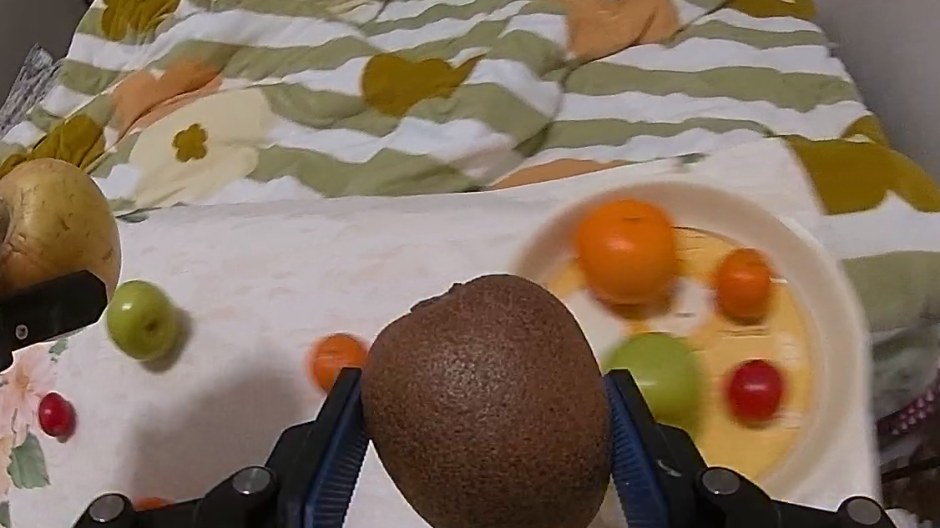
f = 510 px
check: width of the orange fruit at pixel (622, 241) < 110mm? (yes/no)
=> yes
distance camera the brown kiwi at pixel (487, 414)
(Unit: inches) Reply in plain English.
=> Along the camera's viewing axis, the brown kiwi at pixel (487, 414) is 3.6in out.
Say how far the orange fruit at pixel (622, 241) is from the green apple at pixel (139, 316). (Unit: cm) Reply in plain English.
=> The segment joining the orange fruit at pixel (622, 241) and the green apple at pixel (139, 316) has a length of 29.1cm.
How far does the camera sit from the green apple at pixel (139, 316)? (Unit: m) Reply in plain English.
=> The camera sees the green apple at pixel (139, 316) at a depth of 0.271m.
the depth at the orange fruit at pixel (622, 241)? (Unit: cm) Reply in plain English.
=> In this image, the depth of the orange fruit at pixel (622, 241) is roughly 24.9cm.
